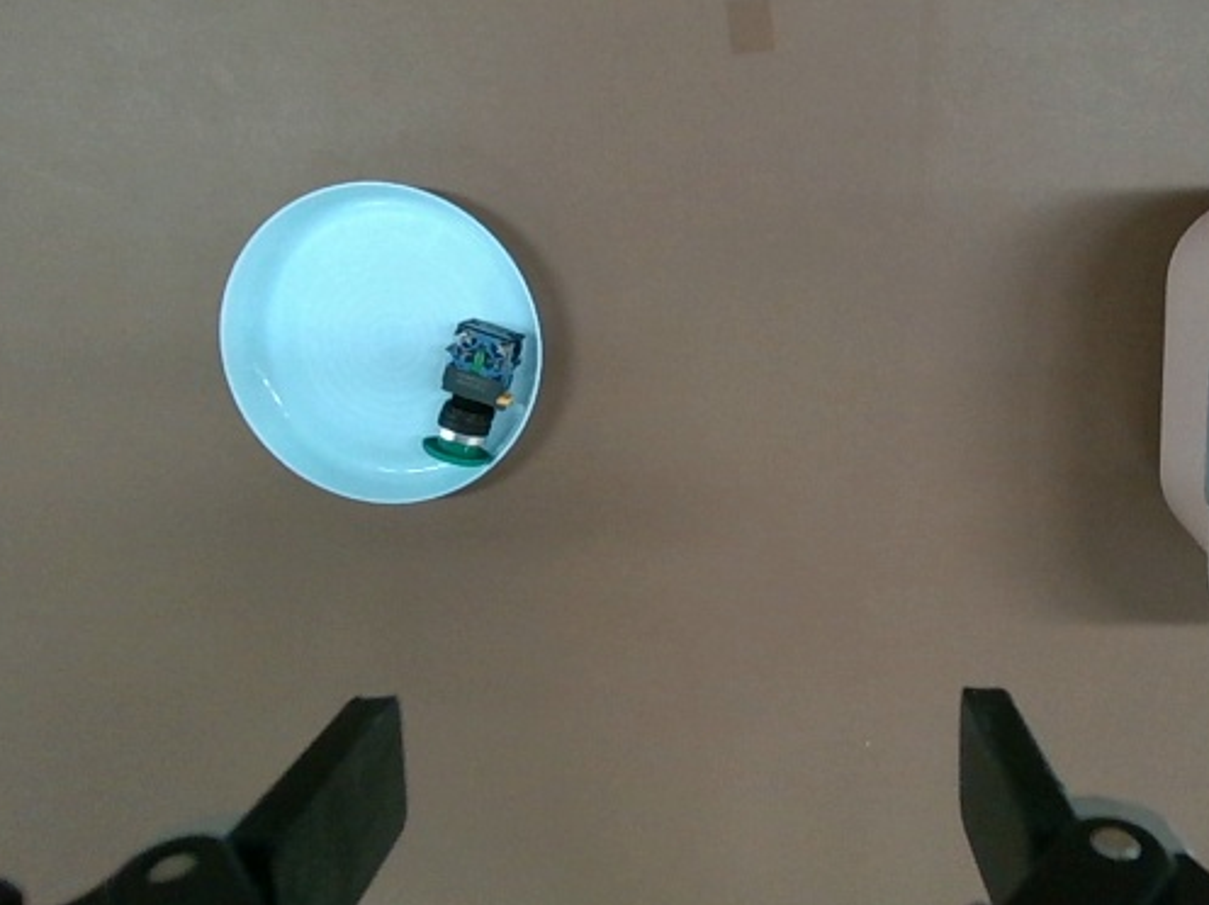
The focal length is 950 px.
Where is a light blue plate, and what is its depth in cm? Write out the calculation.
Pixel: (353, 288)
Edges: (220, 343), (541, 343)
Span in the image = 541 - 220 = 321 px
Real span ≈ 18.3 cm
Distance from the camera = focal length * real span / span in the image = 950 * 18.3 / 321 = 54.2 cm
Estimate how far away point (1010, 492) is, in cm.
55.2
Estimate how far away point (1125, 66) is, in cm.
51.0
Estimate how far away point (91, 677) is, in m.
0.593
